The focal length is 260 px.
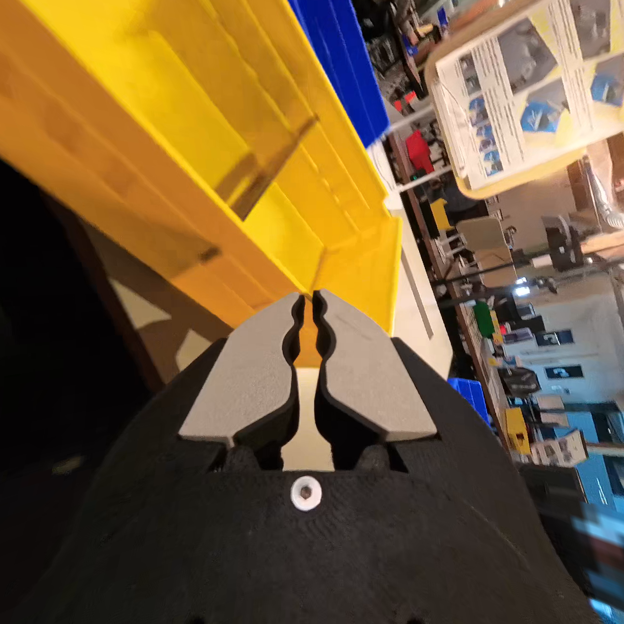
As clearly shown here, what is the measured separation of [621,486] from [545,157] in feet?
25.604

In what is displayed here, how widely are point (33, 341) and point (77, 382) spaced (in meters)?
0.028

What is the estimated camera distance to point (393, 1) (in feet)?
9.712

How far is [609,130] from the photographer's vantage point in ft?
1.678

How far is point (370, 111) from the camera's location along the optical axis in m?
0.421

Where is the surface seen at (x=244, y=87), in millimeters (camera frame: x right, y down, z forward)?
(-59, -194, 226)

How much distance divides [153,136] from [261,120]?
184 millimetres

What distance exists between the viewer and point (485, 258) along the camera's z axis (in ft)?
6.366

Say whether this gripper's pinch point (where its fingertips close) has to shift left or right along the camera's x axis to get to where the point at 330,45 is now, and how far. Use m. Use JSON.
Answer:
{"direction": "right", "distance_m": 0.029}

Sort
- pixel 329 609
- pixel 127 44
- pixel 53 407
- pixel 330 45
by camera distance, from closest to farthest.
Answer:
pixel 329 609, pixel 53 407, pixel 127 44, pixel 330 45

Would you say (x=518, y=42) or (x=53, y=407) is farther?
(x=518, y=42)

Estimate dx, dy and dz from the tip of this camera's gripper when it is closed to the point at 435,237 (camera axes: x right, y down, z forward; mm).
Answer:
(821, -489, 1600)

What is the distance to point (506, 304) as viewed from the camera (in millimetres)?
2567

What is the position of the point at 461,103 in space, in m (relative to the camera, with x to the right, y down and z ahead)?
(0.325, -0.454, 0.570)

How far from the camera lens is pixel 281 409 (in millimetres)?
70

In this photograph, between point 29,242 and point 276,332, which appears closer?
point 276,332

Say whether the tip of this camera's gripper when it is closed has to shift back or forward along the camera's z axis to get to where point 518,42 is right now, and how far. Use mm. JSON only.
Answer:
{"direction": "forward", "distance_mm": 373}

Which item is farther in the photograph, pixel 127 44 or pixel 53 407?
pixel 127 44

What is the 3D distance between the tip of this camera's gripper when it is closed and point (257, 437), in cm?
8.8

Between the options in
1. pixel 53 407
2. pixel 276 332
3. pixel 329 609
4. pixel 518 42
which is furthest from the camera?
pixel 518 42

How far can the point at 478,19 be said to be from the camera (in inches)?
20.94

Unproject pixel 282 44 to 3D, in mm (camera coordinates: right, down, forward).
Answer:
(-23, -208, 204)

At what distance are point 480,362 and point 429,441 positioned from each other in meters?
2.110

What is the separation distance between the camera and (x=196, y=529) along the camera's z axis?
0.045 m

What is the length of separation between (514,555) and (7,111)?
0.204 m

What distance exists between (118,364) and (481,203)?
8.529ft

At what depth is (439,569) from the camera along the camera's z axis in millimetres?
41
